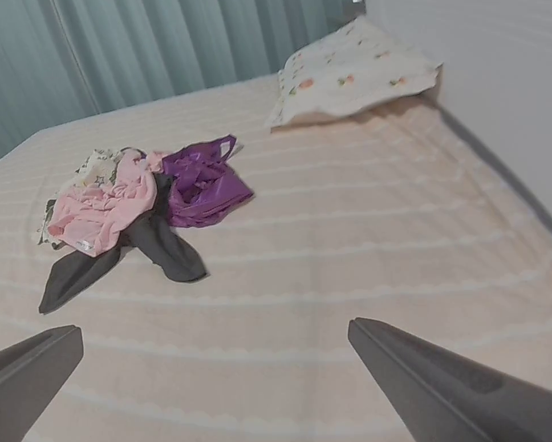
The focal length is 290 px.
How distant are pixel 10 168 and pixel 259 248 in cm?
130.7

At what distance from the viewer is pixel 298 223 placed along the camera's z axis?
1.609 ft

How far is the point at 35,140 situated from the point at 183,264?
1.580m

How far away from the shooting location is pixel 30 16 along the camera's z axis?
3.960 ft

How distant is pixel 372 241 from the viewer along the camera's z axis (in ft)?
1.438

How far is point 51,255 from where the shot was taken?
1.641 ft

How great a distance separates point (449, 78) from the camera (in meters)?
0.583

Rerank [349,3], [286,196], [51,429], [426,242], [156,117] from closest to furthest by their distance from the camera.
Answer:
[51,429] < [426,242] < [286,196] < [156,117] < [349,3]

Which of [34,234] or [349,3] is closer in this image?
[34,234]

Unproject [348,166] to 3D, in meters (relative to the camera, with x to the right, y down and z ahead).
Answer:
(0.147, -0.106, 0.594)

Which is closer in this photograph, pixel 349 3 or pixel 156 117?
pixel 156 117

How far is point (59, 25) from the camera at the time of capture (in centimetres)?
128.1

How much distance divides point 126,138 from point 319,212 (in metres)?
0.807

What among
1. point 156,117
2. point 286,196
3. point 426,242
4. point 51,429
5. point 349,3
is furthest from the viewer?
point 349,3

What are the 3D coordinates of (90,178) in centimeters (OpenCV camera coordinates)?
(-40.9, -8.8, 56.8)

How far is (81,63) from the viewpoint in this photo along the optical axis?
1456 millimetres

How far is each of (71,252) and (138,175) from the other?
20.8 centimetres

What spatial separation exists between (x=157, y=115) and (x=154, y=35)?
2.369 feet

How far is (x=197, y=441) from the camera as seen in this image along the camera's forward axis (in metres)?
0.258

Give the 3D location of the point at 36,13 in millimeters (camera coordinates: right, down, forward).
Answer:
(-1496, -1332, 1202)

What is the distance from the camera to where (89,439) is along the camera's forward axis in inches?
9.86

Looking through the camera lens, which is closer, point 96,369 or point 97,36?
point 96,369

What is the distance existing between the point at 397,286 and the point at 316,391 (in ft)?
0.536
